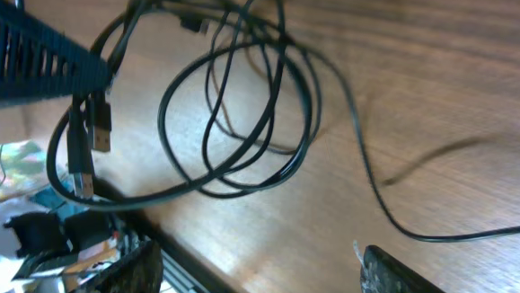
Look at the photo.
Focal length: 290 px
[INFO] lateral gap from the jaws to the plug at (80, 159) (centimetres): 9.9 left
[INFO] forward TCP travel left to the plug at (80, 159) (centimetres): 6.6
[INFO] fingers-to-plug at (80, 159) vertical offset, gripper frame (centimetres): 0.3 up
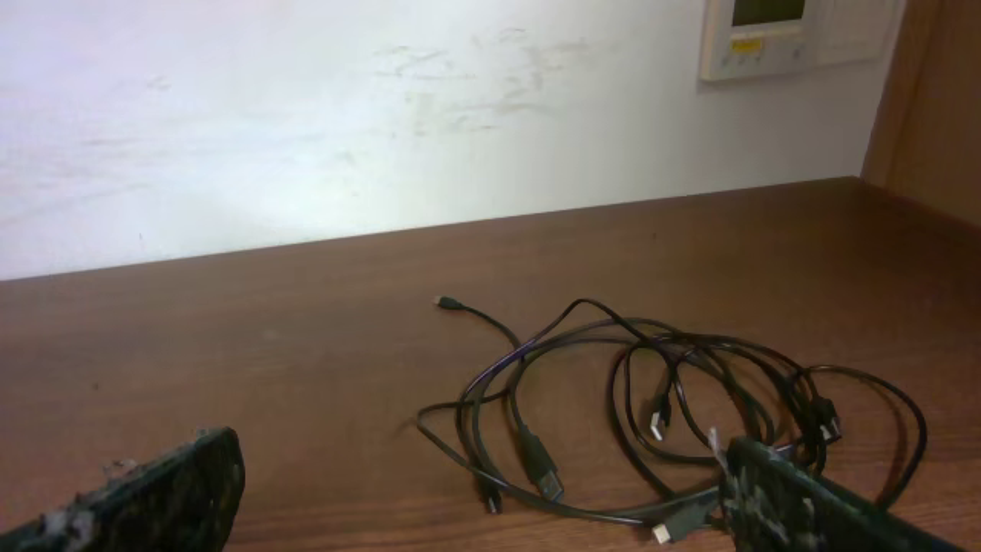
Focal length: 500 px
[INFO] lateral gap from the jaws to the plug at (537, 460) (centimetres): 2.9 right
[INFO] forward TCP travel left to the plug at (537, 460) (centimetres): 14.7
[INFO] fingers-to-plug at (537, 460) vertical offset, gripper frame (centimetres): 14.8 down
